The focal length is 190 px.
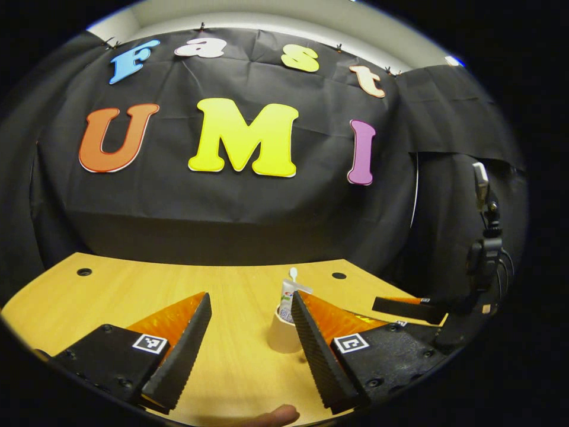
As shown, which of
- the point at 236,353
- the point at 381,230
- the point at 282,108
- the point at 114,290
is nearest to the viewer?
the point at 236,353

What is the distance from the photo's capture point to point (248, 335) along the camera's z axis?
10.97 inches

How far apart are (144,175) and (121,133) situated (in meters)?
0.19

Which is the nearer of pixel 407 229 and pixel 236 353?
pixel 236 353

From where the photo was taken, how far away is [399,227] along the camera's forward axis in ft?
2.70

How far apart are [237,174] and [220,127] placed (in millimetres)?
181

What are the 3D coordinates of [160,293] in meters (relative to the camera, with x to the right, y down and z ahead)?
(-0.284, 0.219, 0.340)

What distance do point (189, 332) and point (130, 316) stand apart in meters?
0.33

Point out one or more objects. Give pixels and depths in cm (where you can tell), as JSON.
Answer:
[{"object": "thin toothbrush", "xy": [293, 274]}, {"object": "cup", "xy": [283, 337], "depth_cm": 23.4}, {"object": "toothpaste", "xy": [286, 300]}, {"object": "wooden counter", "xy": [132, 290], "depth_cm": 30.5}]

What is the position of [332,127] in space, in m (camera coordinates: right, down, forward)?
(0.193, -0.364, 0.632)

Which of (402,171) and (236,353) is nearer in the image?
(236,353)

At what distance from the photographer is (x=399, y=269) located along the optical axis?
2.754ft

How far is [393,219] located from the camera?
2.615 ft

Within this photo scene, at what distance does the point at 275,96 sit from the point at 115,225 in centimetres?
71.1

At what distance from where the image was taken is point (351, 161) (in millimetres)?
675

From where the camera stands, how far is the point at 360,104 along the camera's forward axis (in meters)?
0.66

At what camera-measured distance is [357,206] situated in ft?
2.33

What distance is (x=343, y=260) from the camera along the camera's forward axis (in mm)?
750
